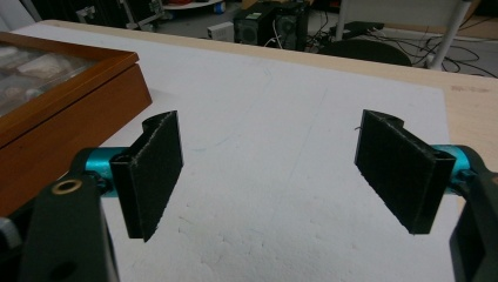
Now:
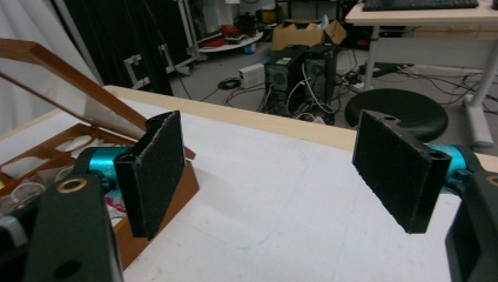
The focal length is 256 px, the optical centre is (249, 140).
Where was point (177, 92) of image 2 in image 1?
hidden
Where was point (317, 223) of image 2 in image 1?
[279, 126]
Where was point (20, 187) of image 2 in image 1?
out of view
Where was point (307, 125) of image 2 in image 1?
[274, 50]
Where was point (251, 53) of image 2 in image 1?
[221, 13]
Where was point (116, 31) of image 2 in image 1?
out of view
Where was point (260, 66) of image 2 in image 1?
[229, 24]
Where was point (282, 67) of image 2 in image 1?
[252, 22]
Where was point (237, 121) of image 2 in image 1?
[199, 48]
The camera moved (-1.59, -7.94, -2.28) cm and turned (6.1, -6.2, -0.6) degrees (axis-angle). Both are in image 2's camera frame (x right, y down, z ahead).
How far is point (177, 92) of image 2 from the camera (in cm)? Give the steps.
In image 1: hidden, so can't triangulate
Estimated depth ≈ 223.7 cm
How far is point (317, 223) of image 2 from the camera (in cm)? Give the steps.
In image 1: (279, 126)
Lens distortion: small
Without the rotation = (279, 126) rotated by (-6.1, 6.2, 0.6) degrees = (308, 154)
Shift in y = 154 - 223 = -69 px
Pixels from centre = 154 - 140 = 14 px
Depth = (focal length × move down - pixels from centre × move ahead) / shift = (256 × (-7.94) - 14 × (-2.28)) / (-69) = (-2032.64 - (-31.92)) / (-69) = -2000.72 / (-69) = 29.0 cm
